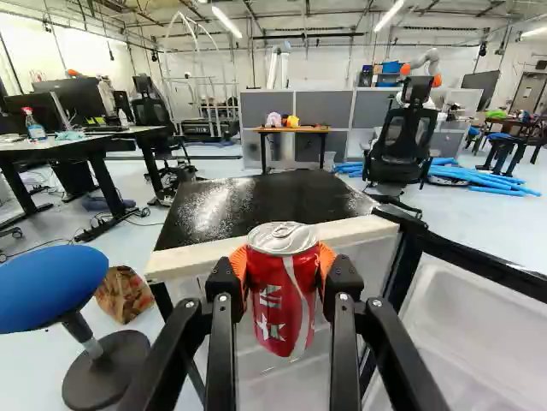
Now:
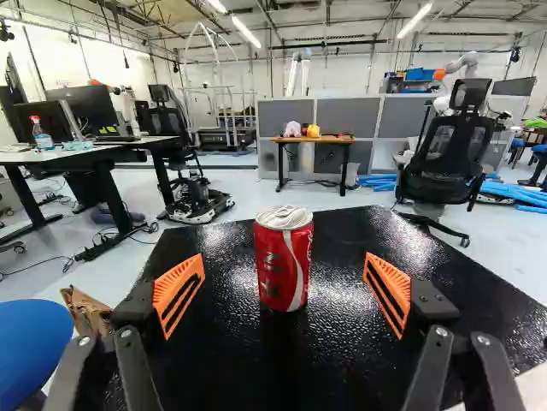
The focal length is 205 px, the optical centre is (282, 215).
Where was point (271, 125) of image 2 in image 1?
[253, 116]
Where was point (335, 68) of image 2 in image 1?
[316, 60]
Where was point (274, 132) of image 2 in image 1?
[257, 123]
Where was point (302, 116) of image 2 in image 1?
[283, 108]
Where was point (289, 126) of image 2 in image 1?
[270, 117]
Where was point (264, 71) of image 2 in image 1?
[246, 61]
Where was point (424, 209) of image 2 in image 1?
[387, 190]
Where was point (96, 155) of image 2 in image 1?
[89, 144]
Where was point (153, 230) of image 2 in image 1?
[145, 214]
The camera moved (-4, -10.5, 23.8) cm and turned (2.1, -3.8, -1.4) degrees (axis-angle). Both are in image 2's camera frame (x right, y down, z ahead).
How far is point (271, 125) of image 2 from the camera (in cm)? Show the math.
Same point in image 1: (253, 116)
Lens distortion: small
With the camera's turn undone = (253, 116) rotated by (-2.1, 3.8, 1.4) degrees = (269, 125)
Disparity in x = 269 - 271 = -2 px, too small to triangulate
Depth by eye: about 288.0 cm
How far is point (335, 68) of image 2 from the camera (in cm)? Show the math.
Same point in image 1: (316, 60)
Lens distortion: small
With the camera's turn undone = (316, 60) rotated by (-2.1, 3.8, 1.4) degrees = (333, 71)
Disparity in y = 71 - 68 = 3 px, too small to triangulate
Depth by eye: about 655.3 cm
